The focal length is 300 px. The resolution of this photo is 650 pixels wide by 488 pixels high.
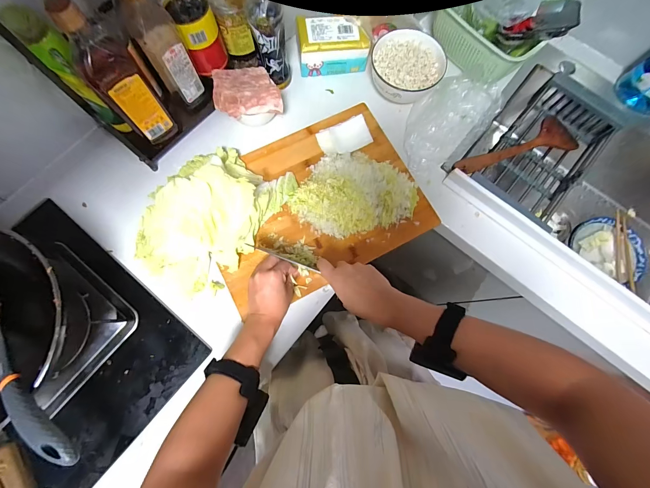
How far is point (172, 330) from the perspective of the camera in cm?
52.3

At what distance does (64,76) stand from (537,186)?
937 mm

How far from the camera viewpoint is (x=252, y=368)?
392 mm

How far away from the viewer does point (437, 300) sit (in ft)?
4.355

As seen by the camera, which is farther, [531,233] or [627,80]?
[627,80]

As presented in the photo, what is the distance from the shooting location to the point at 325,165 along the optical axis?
0.568 metres

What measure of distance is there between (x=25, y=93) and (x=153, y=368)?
0.512 m

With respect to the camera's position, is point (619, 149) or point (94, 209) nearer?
point (94, 209)

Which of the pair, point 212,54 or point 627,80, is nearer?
point 212,54

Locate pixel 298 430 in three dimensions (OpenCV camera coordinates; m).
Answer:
(-0.024, 0.170, 0.270)

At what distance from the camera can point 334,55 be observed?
618 mm

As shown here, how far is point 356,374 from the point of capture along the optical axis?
38.1 centimetres

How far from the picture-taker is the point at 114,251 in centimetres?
56.3

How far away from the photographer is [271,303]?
0.450m

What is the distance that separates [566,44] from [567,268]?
23.03 inches

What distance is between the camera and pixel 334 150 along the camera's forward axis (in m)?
0.583

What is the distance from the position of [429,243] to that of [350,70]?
0.778m

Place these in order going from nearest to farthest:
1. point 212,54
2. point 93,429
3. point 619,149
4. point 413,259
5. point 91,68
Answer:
point 91,68
point 93,429
point 212,54
point 619,149
point 413,259

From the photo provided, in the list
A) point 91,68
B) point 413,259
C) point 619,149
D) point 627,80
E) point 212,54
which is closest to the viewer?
point 91,68

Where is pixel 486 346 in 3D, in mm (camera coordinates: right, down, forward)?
(169, 107, 309)

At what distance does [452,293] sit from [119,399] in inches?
47.88

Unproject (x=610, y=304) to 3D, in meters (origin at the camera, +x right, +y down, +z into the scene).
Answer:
(0.539, 0.114, 0.559)

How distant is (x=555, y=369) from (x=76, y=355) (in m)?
0.677
